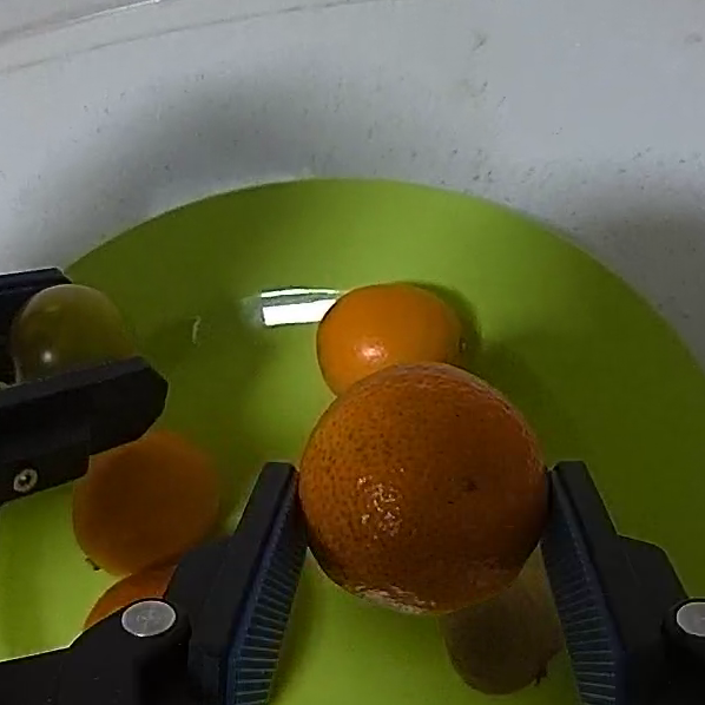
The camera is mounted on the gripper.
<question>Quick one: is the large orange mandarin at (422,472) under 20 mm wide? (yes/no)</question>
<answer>No</answer>
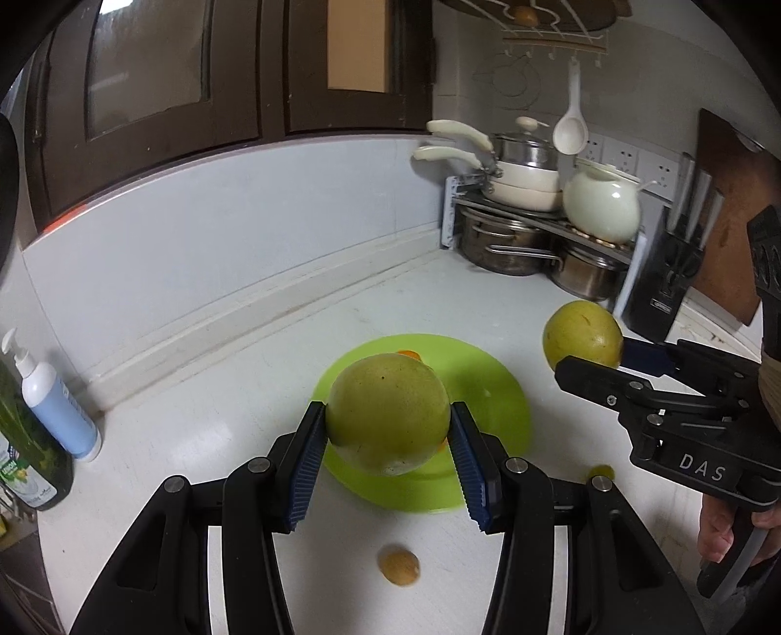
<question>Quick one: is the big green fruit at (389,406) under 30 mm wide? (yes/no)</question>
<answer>No</answer>
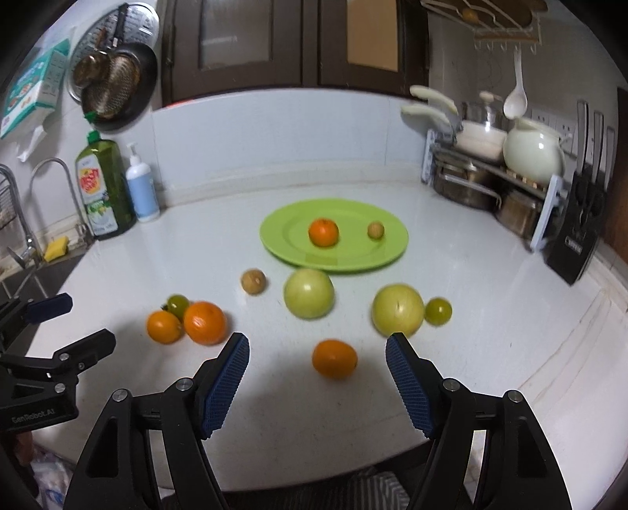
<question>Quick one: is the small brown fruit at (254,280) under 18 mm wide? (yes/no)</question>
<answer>No</answer>
